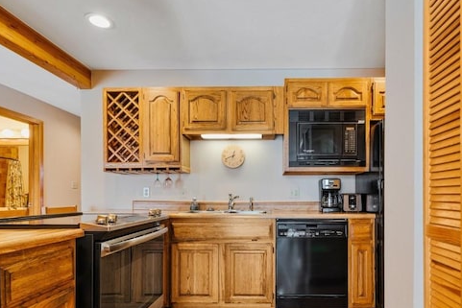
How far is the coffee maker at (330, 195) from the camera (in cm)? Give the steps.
Edge pixels: (330, 177), (330, 212)
Real span ≈ 35.5 cm
Span in the image = 212 - 177 = 35 px
Focal length ≈ 290 px
Depth = focal length · real span / span in the image = 290 · 35.5 / 35 = 294.1 cm
